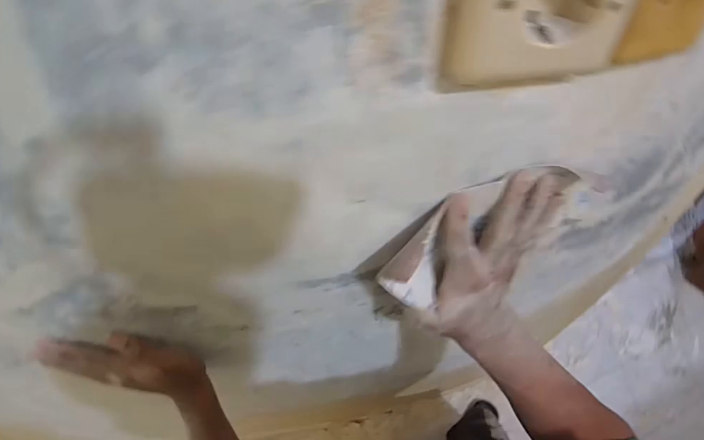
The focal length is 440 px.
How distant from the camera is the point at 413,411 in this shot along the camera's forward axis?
1.395 m

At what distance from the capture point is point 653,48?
0.535 ft

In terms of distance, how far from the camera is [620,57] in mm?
163

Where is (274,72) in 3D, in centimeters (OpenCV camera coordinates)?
(-2.8, -5.2, 14.7)

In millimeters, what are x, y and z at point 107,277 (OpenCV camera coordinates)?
(-148, 38, 235)

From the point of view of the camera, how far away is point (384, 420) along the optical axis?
1.379 meters

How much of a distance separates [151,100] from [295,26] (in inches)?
2.26

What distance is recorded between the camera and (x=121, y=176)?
0.547 ft

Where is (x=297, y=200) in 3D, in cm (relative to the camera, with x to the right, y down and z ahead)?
(-2.7, -0.9, 21.7)

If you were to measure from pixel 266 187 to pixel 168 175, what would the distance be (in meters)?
0.047

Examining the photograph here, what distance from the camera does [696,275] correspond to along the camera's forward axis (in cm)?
143.5

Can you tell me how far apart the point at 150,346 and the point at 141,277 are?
12.2cm

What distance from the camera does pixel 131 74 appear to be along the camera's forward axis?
0.417ft

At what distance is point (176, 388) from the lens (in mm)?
342

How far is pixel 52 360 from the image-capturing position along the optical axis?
1.042 feet

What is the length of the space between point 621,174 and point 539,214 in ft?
0.322
